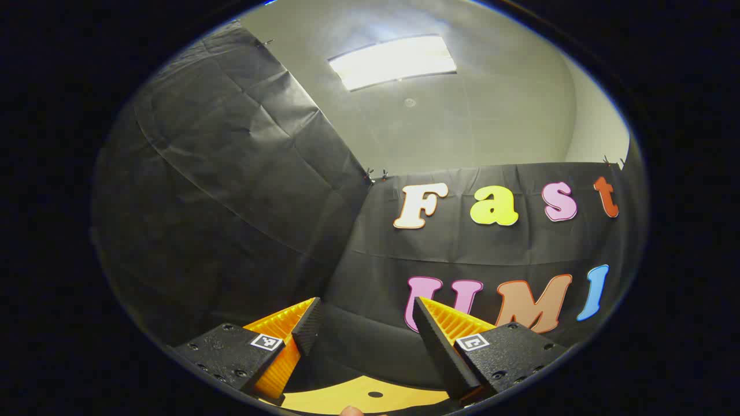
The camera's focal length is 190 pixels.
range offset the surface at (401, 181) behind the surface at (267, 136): 57 cm
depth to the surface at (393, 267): 75 cm
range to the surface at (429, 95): 151 cm
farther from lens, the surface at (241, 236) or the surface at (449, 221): the surface at (449, 221)
